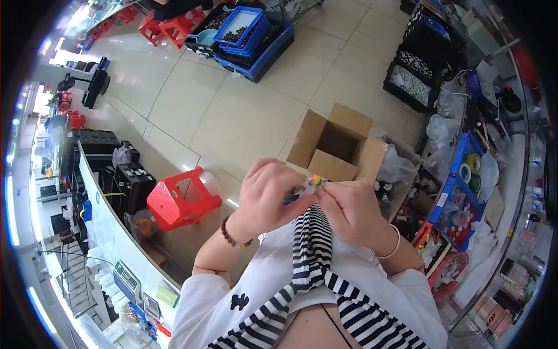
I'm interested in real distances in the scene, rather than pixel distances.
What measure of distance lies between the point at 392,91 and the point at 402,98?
112 mm

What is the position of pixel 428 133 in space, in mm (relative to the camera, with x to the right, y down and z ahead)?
(1091, -378, 993)

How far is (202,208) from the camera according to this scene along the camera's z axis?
1.201 metres

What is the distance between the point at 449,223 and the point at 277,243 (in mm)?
992

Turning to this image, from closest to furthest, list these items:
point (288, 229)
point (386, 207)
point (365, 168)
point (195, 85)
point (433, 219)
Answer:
1. point (288, 229)
2. point (433, 219)
3. point (365, 168)
4. point (386, 207)
5. point (195, 85)

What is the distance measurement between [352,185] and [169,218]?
119.0 centimetres

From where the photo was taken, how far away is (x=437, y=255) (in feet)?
2.156

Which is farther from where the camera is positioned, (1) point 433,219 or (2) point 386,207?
(2) point 386,207

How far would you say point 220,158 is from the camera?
1.447 meters

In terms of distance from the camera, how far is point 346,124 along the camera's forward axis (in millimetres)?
955

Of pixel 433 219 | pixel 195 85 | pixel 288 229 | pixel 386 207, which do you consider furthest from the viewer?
pixel 195 85

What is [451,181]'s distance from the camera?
0.601 metres

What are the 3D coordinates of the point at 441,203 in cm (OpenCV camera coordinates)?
(77.0, 9.8, 62.3)

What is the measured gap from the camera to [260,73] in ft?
4.059

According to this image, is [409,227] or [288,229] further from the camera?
[409,227]

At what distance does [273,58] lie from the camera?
120.1 centimetres

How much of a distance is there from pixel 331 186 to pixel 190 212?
1.173 m

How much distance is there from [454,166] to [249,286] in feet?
3.384

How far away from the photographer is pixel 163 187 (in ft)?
3.241

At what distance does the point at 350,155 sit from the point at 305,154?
1.125 feet

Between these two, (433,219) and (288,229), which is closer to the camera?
(288,229)

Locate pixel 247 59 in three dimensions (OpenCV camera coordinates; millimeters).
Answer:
(-300, -967, 1137)

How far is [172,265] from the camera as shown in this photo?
4.795 ft
